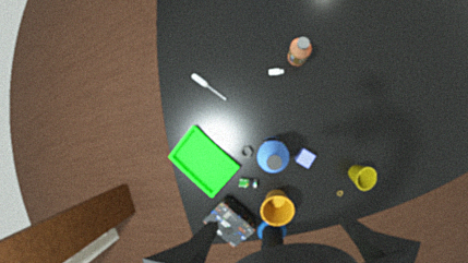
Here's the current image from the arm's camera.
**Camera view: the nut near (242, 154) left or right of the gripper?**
left

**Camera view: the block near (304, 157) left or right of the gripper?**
right

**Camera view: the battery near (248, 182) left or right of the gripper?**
left

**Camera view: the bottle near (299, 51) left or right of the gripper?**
right

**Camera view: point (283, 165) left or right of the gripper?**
right

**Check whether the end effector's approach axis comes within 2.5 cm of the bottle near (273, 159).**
yes

